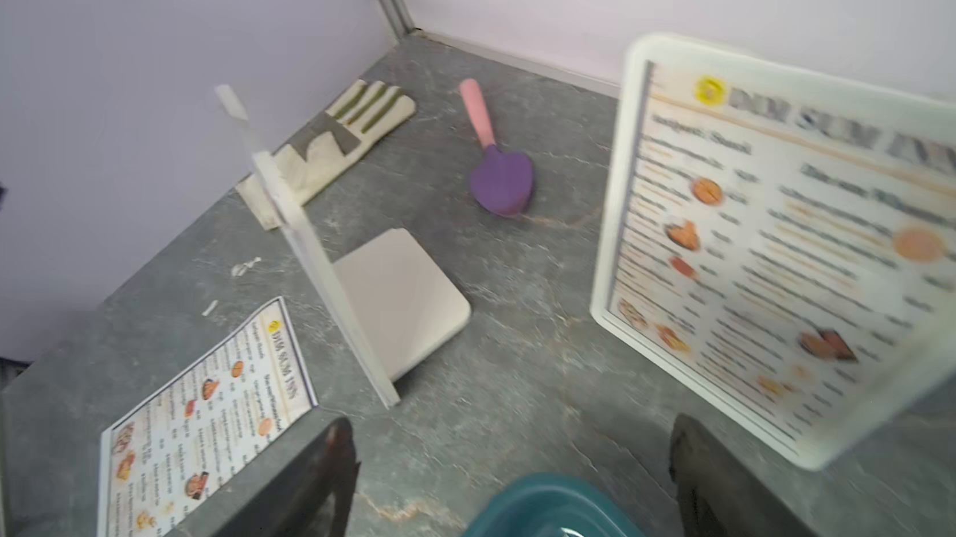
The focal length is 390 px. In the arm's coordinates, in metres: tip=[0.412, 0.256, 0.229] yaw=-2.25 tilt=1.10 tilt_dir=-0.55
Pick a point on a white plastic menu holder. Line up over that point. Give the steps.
White plastic menu holder: at (830, 239)
Going straight down, the gripper lands at: (588, 495)
Offset right in the image ~ 0.124 m
Offset up in the image ~ 0.077 m
Image right, in the arm's axes = (cos(yaw), sin(yaw)) = (cos(-2.25), sin(-2.25)) = (-0.628, -0.778)
Image up, in the arm's axes = (-sin(yaw), cos(yaw)) = (0.778, -0.628)
Move = offset right * image right + offset up * image up = 0.124 * (-0.628, -0.778) + 0.077 * (0.778, -0.628) = (-0.018, -0.145) m
Target = tip + move = (0.412, 0.256) + (-0.018, -0.145) = (0.394, 0.111) m
Length of the move = sqrt((-0.018)**2 + (-0.145)**2) = 0.146 m
Lined up before the move (within 0.02 m)? 0.146 >= 0.02, so no
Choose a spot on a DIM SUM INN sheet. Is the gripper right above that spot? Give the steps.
DIM SUM INN sheet: at (195, 432)
Going straight down, the gripper lands at: (588, 495)
Offset right in the image ~ -0.365 m
Offset up in the image ~ 0.048 m
Image right, in the arm's axes = (cos(yaw), sin(yaw)) = (cos(-2.25), sin(-2.25)) = (-0.628, -0.778)
Image up, in the arm's axes = (-sin(yaw), cos(yaw)) = (0.778, -0.628)
Move = offset right * image right + offset up * image up = -0.365 * (-0.628, -0.778) + 0.048 * (0.778, -0.628) = (0.267, 0.254) m
Target = tip + move = (0.412, 0.256) + (0.267, 0.254) = (0.679, 0.510) m
Length of the move = sqrt(0.267**2 + 0.254**2) = 0.369 m
Lined up (within 0.02 m)? 0.369 >= 0.02, so no
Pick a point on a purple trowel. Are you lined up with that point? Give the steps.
Purple trowel: at (502, 181)
Going straight down, the gripper lands at: (588, 495)
Offset right in the image ~ -0.064 m
Offset up in the image ~ 0.273 m
Image right, in the arm's axes = (cos(yaw), sin(yaw)) = (cos(-2.25), sin(-2.25)) = (-0.628, -0.778)
Image up, in the arm's axes = (-sin(yaw), cos(yaw)) = (0.778, -0.628)
Move = offset right * image right + offset up * image up = -0.064 * (-0.628, -0.778) + 0.273 * (0.778, -0.628) = (0.253, -0.122) m
Target = tip + move = (0.412, 0.256) + (0.253, -0.122) = (0.665, 0.134) m
Length of the move = sqrt(0.253**2 + (-0.122)**2) = 0.281 m
Lined up (within 0.02 m)? 0.281 >= 0.02, so no
